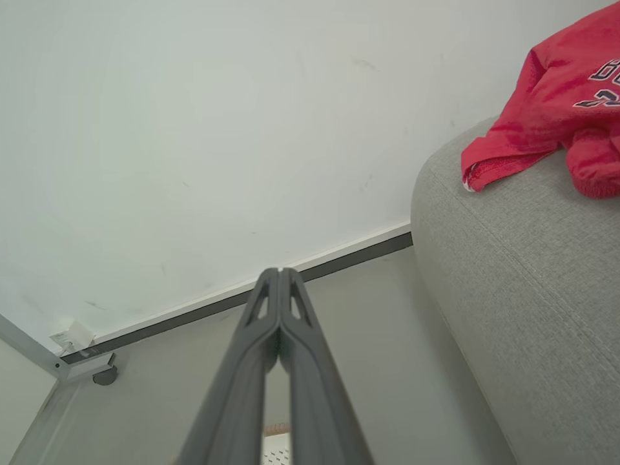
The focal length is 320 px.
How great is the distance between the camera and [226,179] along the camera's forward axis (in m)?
0.685

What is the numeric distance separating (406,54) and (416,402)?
0.593 meters

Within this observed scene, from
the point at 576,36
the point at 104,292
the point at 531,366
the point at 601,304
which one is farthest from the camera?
the point at 104,292

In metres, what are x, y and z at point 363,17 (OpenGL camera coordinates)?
(0.088, 0.356, -0.552)

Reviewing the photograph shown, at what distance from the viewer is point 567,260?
0.231 meters

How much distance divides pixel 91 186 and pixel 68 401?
0.656 meters

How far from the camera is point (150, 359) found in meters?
0.846

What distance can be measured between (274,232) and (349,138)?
0.270m

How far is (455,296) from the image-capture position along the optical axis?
354mm

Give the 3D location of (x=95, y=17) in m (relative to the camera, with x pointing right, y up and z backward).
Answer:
(-0.362, 0.365, -0.518)

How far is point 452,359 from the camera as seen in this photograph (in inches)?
21.43

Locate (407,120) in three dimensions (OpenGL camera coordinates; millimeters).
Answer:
(187, 217, -646)

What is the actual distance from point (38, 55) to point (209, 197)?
0.394 meters

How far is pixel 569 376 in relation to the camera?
20.1 cm

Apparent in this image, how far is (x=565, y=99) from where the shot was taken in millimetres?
263

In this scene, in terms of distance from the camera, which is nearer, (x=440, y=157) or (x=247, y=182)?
(x=440, y=157)

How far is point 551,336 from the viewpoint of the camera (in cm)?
21.9

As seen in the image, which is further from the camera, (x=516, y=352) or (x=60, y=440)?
(x=60, y=440)

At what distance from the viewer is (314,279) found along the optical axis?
0.847 m

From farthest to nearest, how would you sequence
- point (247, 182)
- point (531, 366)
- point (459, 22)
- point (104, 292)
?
point (104, 292) > point (247, 182) > point (459, 22) > point (531, 366)

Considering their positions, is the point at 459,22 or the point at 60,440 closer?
the point at 459,22

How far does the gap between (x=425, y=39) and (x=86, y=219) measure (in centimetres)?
80.0

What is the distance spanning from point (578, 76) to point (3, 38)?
825 millimetres
